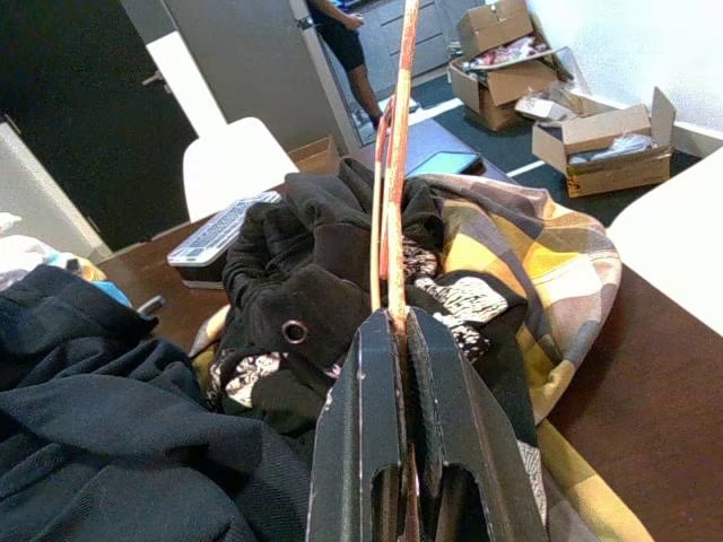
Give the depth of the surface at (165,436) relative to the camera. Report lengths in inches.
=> Around 7.8 inches.
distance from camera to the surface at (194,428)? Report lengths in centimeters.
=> Around 19.8 centimeters.
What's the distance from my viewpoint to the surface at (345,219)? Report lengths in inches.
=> Around 10.3 inches.
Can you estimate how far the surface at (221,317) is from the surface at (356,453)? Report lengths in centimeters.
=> Around 34.3 centimeters.
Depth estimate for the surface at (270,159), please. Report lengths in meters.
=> Around 1.143 meters.
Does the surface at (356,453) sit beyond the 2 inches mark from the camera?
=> Yes.
